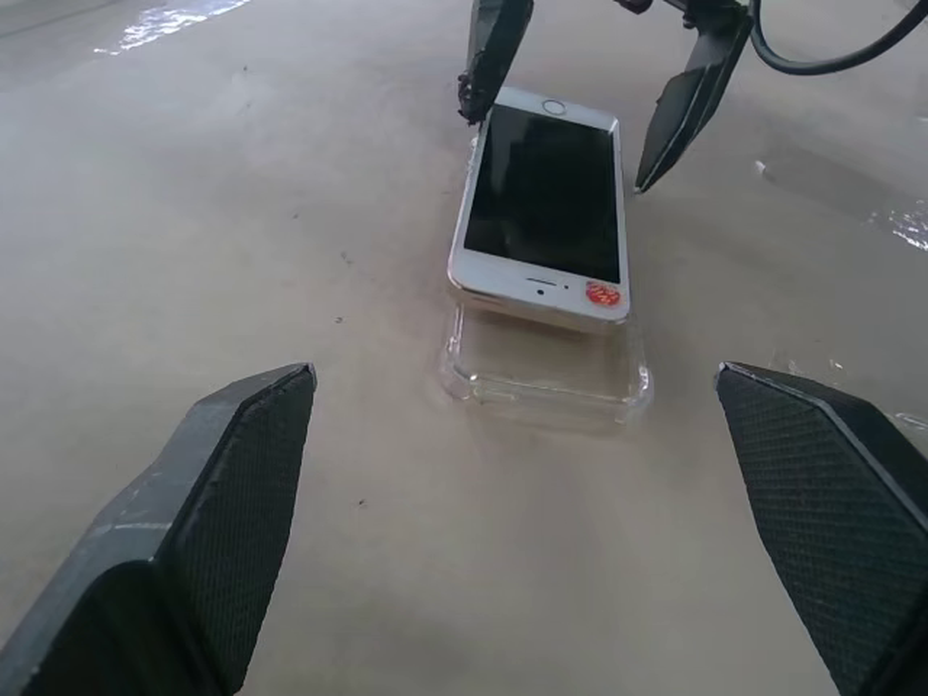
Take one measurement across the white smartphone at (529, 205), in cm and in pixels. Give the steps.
True size ~ 5.4 cm
Opposite edges: (466, 191), (624, 227)
Size in pixels = sqrt((624 - 466)**2 + (227 - 191)**2) = 162 px
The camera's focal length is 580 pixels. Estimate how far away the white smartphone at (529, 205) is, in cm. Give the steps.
Distance from the camera = focal length * true size / size in pixels = 580 * 5.4 / 162 = 19.3 cm
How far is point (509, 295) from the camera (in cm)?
16.5
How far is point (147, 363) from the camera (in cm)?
14.5
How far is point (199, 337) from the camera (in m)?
0.153
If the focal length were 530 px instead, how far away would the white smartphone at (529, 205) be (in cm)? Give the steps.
Distance from the camera = focal length * true size / size in pixels = 530 * 5.4 / 162 = 17.7 cm
